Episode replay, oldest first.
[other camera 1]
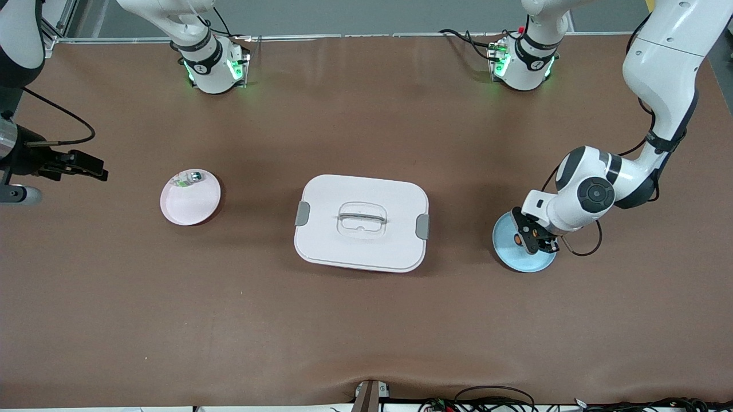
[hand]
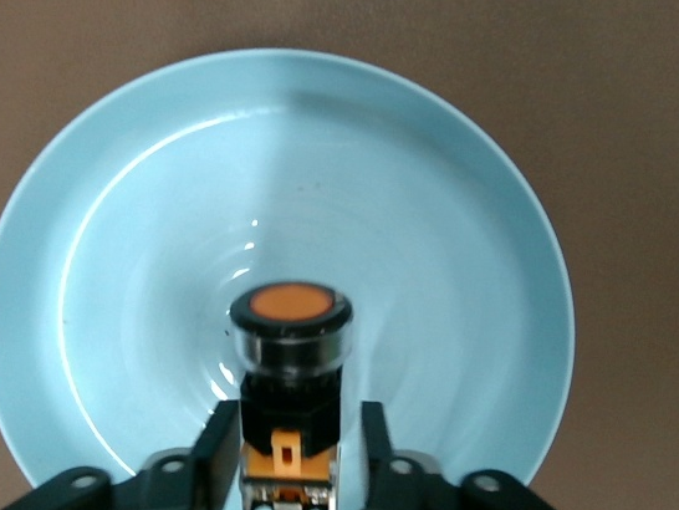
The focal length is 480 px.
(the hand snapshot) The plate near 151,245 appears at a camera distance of 16 cm.
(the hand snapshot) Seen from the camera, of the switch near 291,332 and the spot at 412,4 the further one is the spot at 412,4.
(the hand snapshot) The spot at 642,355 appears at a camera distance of 18 cm.
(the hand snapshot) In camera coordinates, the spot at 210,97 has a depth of 14 cm.
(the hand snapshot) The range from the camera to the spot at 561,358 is 16 cm.
